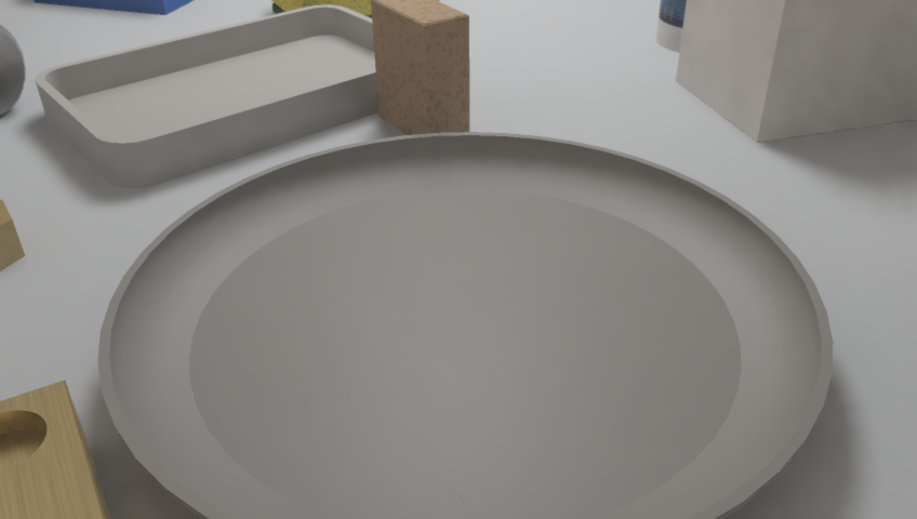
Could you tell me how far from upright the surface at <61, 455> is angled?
Approximately 90 deg
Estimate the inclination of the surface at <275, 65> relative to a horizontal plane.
Approximately 0 deg
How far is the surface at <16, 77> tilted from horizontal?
Approximately 90 deg
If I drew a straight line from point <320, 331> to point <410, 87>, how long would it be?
Approximately 6.2 inches
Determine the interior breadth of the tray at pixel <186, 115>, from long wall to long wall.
Approximately 4.3 inches
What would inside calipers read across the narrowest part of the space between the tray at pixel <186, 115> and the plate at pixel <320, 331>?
Approximately 2.2 inches
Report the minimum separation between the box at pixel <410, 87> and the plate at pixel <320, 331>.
Approximately 1.0 inches
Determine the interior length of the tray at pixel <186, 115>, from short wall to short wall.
Approximately 6.9 inches
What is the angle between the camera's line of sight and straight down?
Approximately 56 deg
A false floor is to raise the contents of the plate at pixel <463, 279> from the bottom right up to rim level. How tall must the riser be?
Approximately 0.6 inches
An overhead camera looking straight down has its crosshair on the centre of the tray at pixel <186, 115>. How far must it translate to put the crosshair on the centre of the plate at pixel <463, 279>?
Approximately 9.1 inches
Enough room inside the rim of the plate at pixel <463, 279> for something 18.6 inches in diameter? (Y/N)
N
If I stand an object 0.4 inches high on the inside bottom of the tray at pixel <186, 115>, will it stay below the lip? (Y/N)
Y
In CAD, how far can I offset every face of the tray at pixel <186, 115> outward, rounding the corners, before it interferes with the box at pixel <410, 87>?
Approximately 0.2 inches
